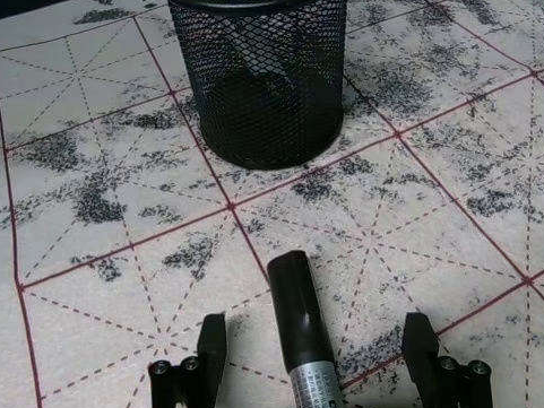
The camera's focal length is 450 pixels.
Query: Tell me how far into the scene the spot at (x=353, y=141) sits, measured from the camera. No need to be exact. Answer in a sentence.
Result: The camera sees the spot at (x=353, y=141) at a depth of 10 in.
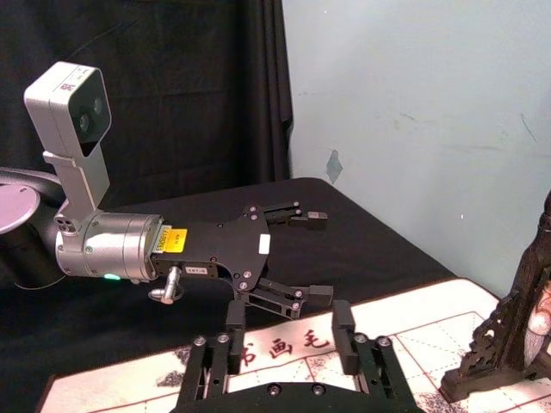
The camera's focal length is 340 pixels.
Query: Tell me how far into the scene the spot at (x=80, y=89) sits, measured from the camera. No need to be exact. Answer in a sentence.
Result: The camera sees the spot at (x=80, y=89) at a depth of 7 in.
